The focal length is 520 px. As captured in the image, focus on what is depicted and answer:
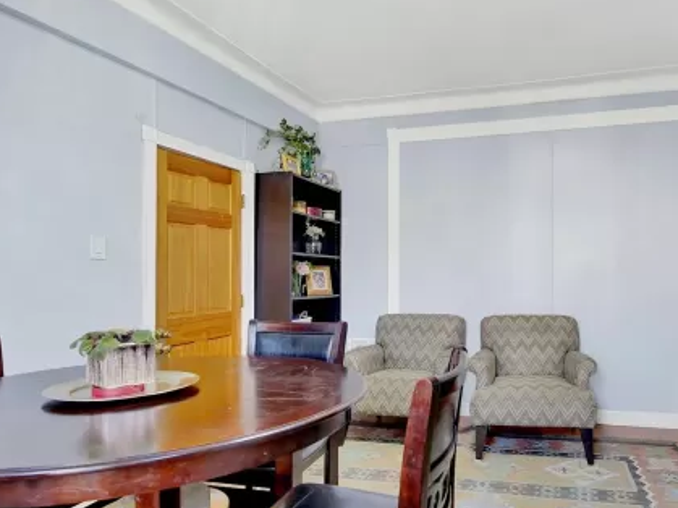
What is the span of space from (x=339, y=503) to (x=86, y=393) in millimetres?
727

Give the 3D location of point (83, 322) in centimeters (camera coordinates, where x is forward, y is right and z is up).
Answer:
(288, -123, -35)

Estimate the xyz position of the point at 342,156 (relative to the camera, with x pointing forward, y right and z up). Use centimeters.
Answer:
(475, 7, 86)

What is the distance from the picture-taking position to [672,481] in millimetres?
2509

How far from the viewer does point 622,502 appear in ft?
7.65

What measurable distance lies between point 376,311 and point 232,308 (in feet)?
4.05

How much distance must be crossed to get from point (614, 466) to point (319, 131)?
11.7 ft

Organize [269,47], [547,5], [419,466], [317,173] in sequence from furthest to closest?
[317,173] → [269,47] → [547,5] → [419,466]

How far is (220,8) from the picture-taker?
315 cm

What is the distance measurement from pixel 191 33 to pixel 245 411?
281 centimetres

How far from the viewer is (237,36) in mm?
3498

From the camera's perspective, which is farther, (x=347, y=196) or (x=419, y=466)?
(x=347, y=196)

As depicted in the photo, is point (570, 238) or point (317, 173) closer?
point (570, 238)

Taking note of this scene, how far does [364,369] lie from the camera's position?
3786 millimetres

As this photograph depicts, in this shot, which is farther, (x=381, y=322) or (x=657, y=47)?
(x=381, y=322)

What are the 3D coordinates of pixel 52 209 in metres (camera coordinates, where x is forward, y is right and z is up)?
(2.77, -1.30, 0.20)

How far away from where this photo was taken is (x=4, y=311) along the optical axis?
8.36ft

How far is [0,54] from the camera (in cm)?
257

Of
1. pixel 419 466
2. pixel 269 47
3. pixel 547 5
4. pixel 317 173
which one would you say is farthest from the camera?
pixel 317 173

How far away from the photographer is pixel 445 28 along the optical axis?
3.12 meters

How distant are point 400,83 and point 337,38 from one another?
2.70 ft

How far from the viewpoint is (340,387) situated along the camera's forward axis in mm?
1528

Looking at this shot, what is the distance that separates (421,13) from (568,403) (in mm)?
2448
